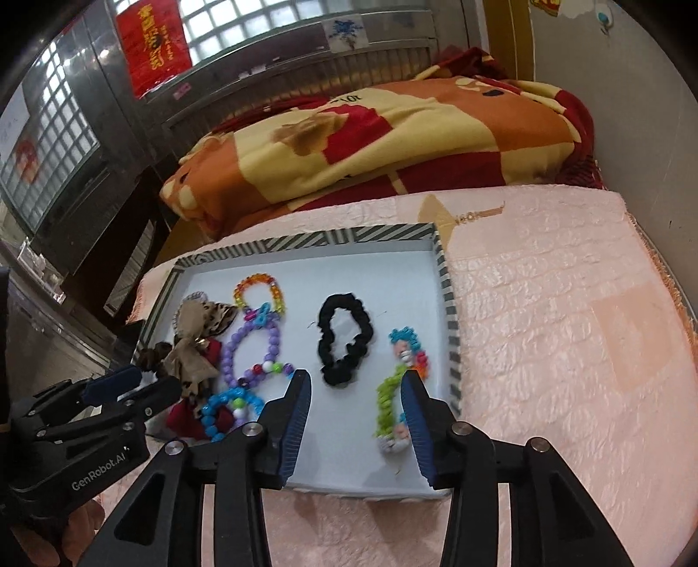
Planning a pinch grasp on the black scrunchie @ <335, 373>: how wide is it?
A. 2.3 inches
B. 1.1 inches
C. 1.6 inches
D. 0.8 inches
C
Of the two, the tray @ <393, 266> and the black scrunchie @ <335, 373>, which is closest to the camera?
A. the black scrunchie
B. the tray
A
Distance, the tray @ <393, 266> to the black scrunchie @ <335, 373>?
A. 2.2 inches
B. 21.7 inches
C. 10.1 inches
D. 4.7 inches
D
